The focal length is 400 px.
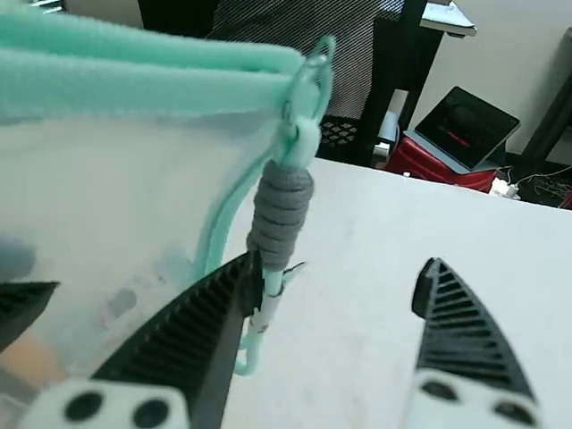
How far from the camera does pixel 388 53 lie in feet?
2.012

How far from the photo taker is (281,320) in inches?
11.61

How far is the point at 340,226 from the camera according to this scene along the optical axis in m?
0.398

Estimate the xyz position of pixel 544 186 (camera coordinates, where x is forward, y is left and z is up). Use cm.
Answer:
(179.5, -110.7, 12.6)

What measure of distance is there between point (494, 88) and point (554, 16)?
33.4cm

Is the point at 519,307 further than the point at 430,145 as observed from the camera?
No

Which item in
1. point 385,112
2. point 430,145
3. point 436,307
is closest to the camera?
point 436,307

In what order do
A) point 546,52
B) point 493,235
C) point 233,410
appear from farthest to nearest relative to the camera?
point 546,52 → point 493,235 → point 233,410

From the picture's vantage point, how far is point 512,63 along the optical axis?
1.711 m

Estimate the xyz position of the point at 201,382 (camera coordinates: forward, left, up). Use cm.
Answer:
(8.4, 1.9, -3.5)

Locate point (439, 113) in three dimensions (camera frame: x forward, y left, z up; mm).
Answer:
(1170, -417, 295)

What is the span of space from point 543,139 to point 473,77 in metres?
0.408

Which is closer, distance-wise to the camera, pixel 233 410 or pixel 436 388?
pixel 436 388

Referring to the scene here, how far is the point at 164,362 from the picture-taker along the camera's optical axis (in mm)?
87

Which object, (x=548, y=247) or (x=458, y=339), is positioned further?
(x=548, y=247)

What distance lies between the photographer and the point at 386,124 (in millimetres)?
718

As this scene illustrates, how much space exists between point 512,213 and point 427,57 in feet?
3.509

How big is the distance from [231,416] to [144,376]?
0.177 m

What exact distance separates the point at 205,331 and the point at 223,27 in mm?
696

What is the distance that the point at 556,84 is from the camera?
173.6cm

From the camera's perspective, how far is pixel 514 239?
44.2 centimetres

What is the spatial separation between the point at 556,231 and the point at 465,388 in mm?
463

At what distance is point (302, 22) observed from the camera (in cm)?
64.4
